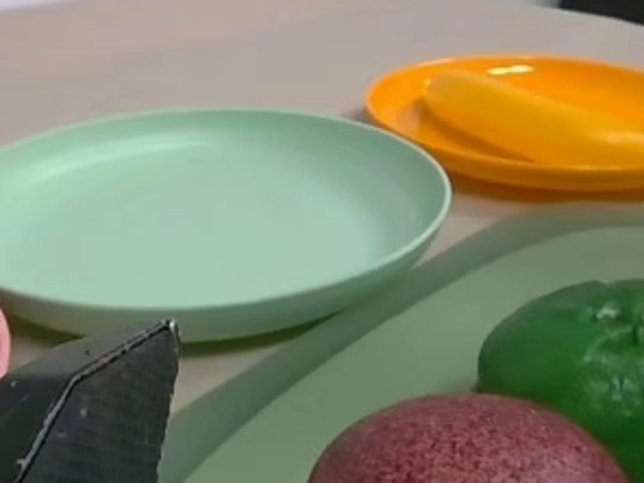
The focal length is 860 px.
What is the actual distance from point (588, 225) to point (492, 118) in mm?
88

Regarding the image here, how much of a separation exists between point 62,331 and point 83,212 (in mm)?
98

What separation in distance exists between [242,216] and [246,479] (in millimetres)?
164

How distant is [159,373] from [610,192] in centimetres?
31.6

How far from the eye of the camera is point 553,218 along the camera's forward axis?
0.36 meters

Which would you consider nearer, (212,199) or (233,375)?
(233,375)

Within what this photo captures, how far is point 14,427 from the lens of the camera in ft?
0.23

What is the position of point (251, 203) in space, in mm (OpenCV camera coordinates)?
(-30, -16, 377)

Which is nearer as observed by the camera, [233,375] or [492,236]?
[233,375]

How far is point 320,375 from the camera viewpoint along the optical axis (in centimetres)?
25.7

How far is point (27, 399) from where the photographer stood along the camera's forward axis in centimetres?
7.5

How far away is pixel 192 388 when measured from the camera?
0.26 metres

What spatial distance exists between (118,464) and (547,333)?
13.8cm

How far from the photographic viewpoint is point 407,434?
148 mm

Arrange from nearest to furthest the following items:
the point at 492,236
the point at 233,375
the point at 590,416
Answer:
the point at 590,416, the point at 233,375, the point at 492,236

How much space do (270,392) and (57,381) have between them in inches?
6.99

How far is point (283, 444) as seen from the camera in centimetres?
22.8

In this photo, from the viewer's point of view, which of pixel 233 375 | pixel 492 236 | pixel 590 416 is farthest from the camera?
pixel 492 236

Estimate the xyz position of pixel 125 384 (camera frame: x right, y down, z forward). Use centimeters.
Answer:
(-2.0, 1.4, 8.8)

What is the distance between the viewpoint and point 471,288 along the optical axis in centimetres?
30.4

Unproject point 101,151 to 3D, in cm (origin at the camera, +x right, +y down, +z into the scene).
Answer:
(-10.4, -4.3, 42.1)

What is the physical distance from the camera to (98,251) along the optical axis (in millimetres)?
336
